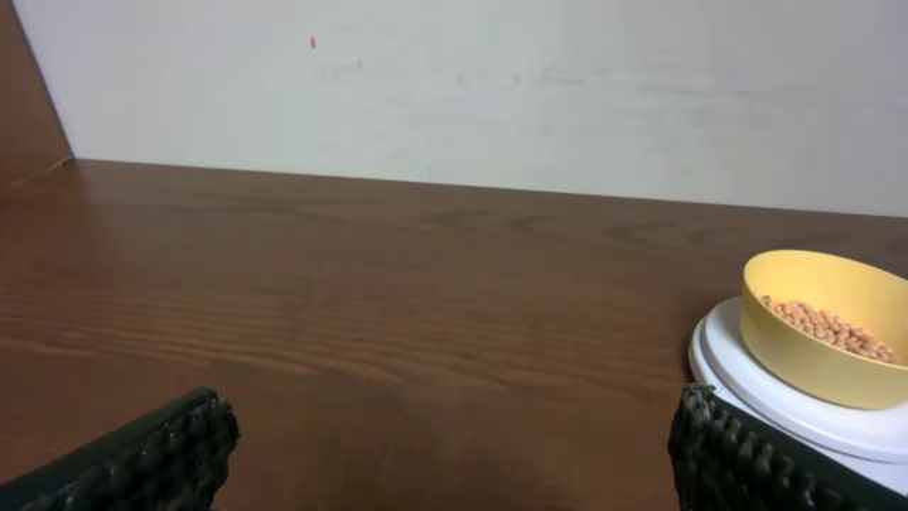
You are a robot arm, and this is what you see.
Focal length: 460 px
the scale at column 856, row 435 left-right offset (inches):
8.8 right
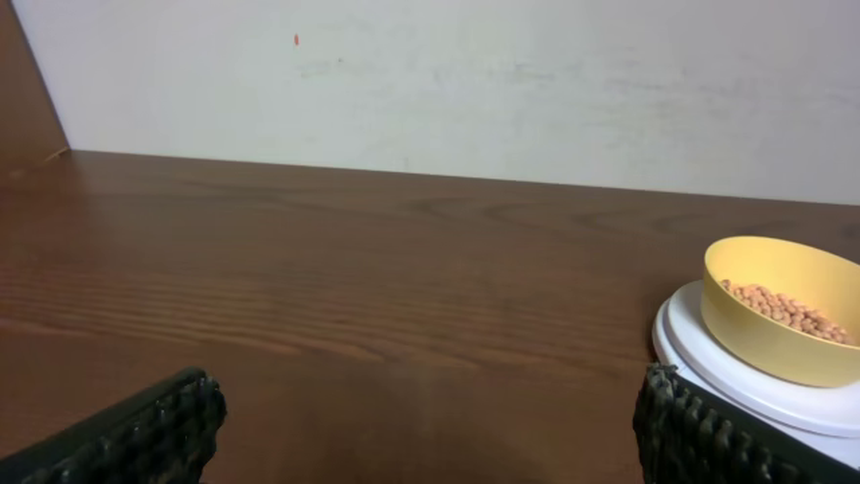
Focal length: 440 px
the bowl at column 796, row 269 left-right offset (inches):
10.6 right
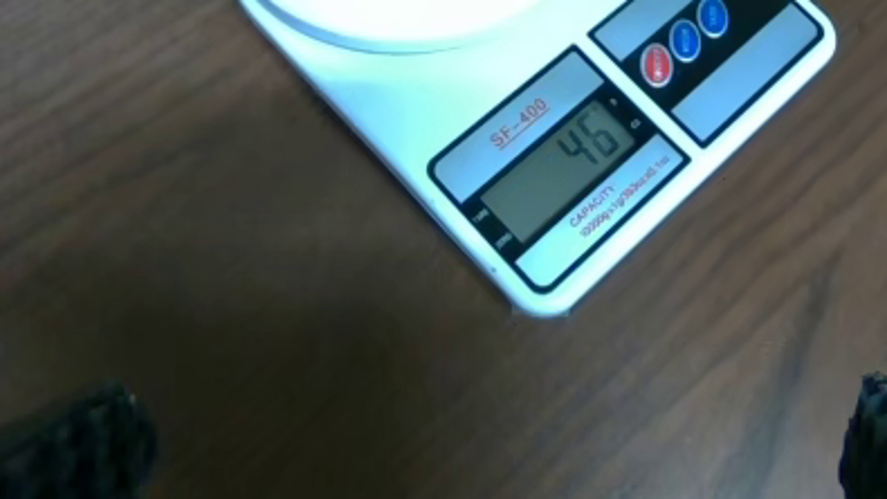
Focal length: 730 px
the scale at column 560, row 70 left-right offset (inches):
0.8 right
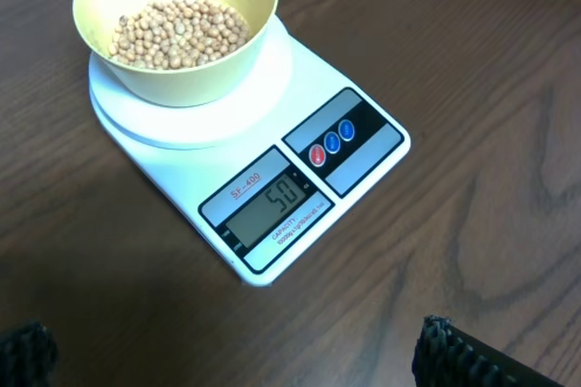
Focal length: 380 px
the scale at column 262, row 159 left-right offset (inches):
0.6 right
